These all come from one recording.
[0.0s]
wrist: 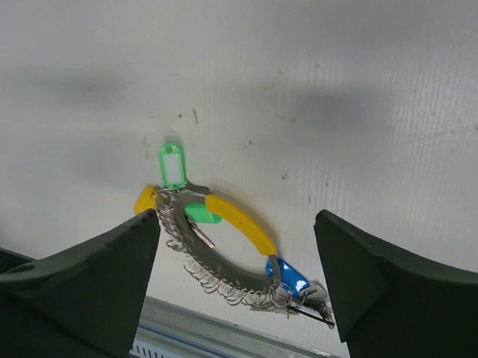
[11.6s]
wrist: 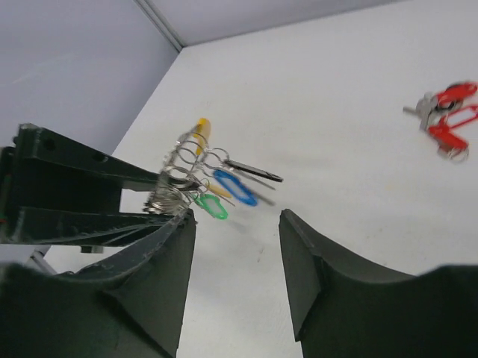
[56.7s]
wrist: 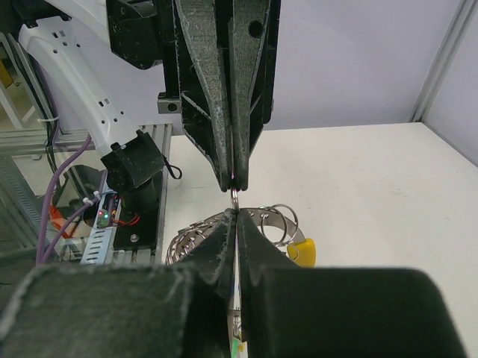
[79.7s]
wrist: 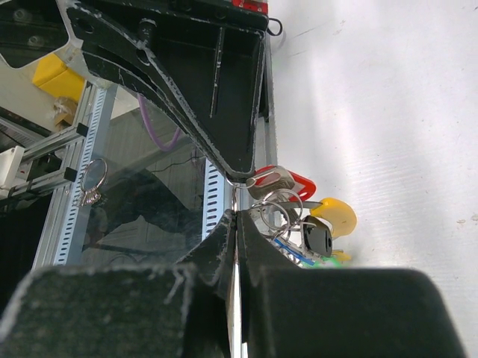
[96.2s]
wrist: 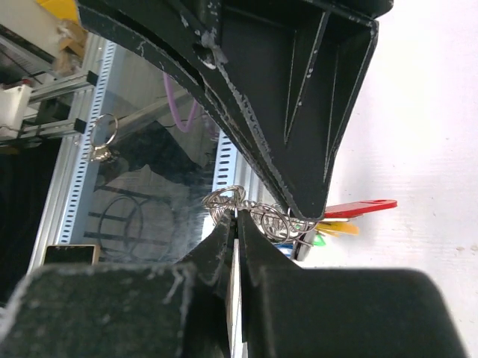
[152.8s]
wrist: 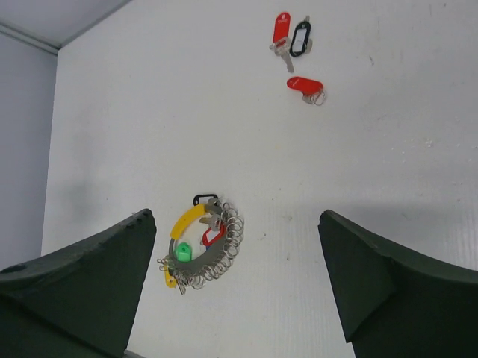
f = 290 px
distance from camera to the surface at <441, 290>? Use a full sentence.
From the viewpoint of this photo, the surface at <441, 290> is 2.4 inches away.
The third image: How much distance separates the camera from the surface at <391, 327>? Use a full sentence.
The depth of the surface at <391, 327> is 1.2 inches.
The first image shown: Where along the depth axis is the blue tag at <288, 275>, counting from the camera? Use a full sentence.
From where the picture was taken, the blue tag at <288, 275> is about 11.1 inches away.
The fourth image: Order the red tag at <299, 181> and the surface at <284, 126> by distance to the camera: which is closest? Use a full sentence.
For the red tag at <299, 181> versus the surface at <284, 126>, closer to the camera is the red tag at <299, 181>.
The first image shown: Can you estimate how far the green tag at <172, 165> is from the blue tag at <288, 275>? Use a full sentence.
distance from the blue tag at <288, 275> to the green tag at <172, 165> is roughly 6.1 inches
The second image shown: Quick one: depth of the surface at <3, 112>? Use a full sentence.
The distance between the lens and the surface at <3, 112> is 25.0 inches.
